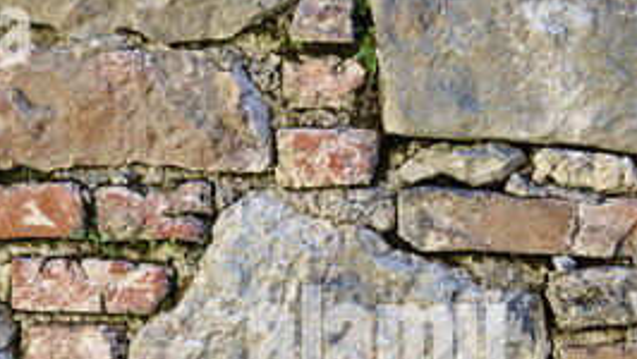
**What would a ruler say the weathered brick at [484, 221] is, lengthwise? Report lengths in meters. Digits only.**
0.22

